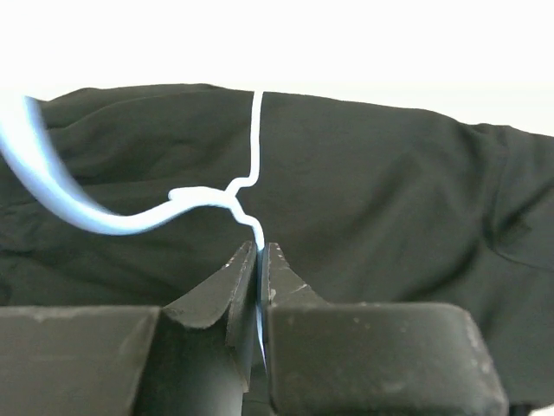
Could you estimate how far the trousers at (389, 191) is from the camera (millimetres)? 289 millimetres
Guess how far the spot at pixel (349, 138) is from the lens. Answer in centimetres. 28.3 centimetres
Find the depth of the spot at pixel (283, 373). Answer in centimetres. 3.1 centimetres
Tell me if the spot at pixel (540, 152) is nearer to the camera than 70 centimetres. yes
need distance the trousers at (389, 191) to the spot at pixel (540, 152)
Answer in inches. 7.7 inches
